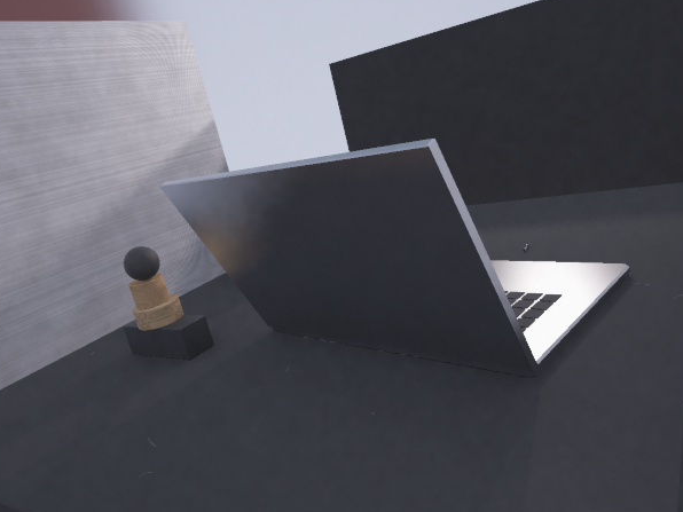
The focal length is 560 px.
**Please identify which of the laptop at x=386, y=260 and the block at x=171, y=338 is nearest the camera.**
laptop

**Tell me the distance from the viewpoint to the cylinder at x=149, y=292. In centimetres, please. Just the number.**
63.9

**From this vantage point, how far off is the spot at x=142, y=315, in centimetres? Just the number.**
63.6

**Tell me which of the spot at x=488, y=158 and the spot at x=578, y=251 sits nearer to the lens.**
spot at x=578, y=251

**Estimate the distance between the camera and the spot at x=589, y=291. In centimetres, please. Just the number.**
52.1

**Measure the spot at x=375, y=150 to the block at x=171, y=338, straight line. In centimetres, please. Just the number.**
38.7

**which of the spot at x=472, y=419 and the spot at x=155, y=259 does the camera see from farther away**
spot at x=155, y=259

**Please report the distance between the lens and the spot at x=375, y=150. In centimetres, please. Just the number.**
35.3

